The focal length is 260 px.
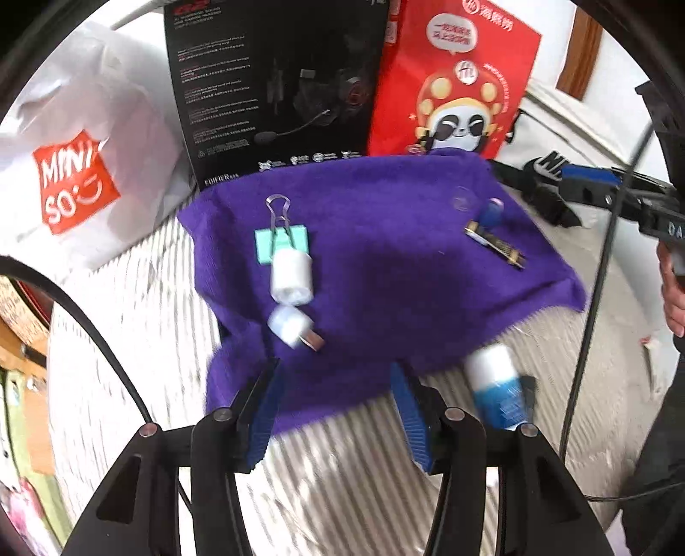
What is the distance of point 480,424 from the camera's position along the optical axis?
0.219ft

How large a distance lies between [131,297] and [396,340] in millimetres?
244

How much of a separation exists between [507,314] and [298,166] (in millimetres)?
245

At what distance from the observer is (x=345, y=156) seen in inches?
11.47

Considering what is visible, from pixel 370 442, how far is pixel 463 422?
107mm

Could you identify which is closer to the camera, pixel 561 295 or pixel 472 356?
pixel 472 356

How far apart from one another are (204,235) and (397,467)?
22.6 centimetres

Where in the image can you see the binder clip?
(281, 244)

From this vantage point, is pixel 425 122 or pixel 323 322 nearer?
pixel 323 322

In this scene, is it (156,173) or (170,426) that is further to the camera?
(156,173)

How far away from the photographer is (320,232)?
0.235 metres

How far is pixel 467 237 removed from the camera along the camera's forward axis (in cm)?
25.1

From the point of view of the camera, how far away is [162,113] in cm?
15.8

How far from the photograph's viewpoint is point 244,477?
13.7 centimetres

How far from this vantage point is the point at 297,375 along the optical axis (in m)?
0.170

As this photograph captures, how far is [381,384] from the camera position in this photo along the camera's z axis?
16.8 cm

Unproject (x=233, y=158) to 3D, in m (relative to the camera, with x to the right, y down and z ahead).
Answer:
(-0.114, -0.151, 0.241)

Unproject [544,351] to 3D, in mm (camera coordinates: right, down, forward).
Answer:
(204, 54, 196)
